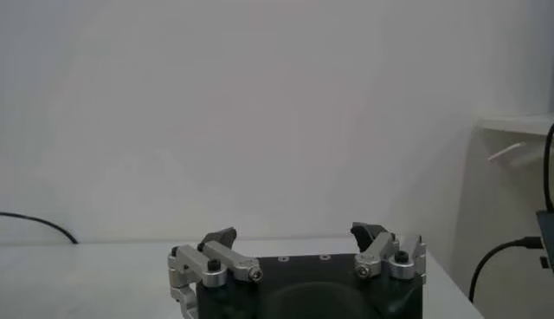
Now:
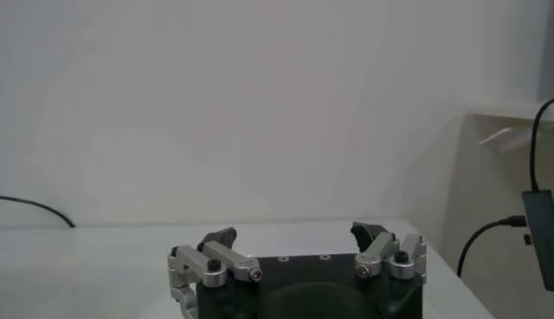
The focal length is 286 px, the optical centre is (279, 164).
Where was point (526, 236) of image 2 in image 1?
[543, 258]
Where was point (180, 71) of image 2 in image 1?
[183, 88]
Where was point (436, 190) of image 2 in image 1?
[445, 207]
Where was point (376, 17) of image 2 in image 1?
[378, 33]
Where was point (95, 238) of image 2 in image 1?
[96, 255]
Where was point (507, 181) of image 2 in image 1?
[520, 199]
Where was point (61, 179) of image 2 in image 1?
[65, 194]
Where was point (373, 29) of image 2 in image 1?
[376, 44]
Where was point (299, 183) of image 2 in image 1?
[302, 200]
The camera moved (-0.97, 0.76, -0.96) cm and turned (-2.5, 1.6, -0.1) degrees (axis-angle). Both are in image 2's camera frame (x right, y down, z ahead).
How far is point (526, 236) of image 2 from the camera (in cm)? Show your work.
In image 1: (543, 258)
Lens distortion: small
With the camera's turn undone = (543, 258) rotated by (2.5, -1.6, 0.1) degrees = (525, 243)
Shift in y = 243 - 236 = 7 px, too small to triangulate
Estimated depth ≈ 37.6 cm
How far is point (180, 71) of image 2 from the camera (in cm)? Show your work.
In image 1: (183, 88)
Lens distortion: small
With the camera's turn undone = (183, 88) rotated by (2.5, -1.6, 0.1) degrees = (173, 73)
Shift in x = 173 - 180 = -7 px, too small to triangulate
Estimated depth ≈ 54.0 cm
